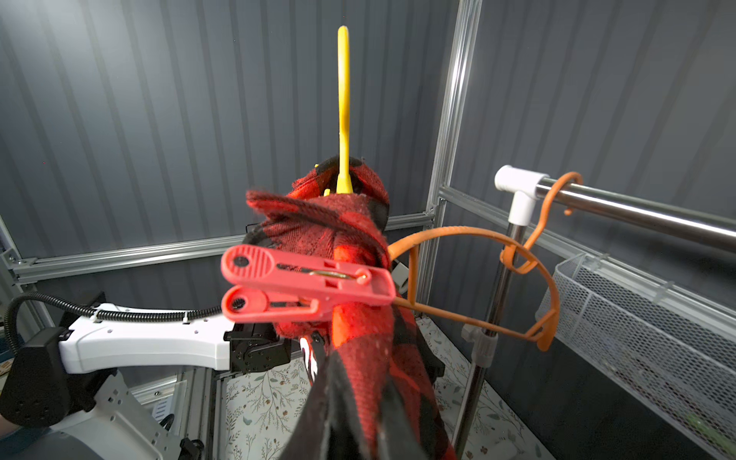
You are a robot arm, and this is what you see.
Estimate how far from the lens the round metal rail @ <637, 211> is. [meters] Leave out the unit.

0.212

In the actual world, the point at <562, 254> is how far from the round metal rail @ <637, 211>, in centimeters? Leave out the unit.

36.6

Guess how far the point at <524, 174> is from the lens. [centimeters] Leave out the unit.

29.6

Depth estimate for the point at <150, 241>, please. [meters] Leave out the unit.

0.597

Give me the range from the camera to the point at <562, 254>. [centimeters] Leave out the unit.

52.1

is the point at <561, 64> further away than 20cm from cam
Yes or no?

Yes.

